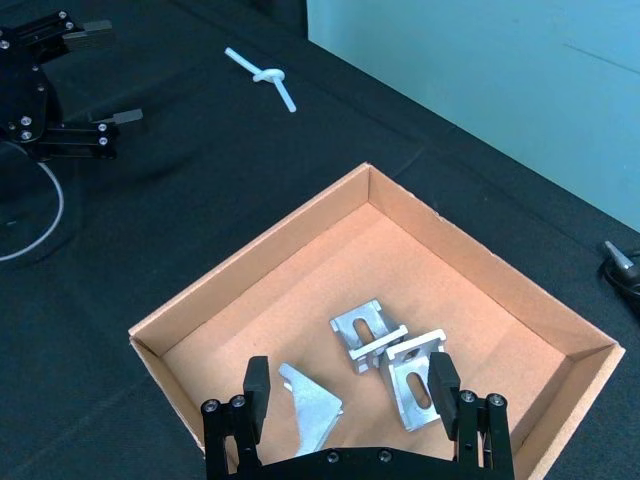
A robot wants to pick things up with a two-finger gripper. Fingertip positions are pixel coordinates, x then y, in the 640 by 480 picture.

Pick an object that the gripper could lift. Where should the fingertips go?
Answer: [[245, 95], [289, 64]]

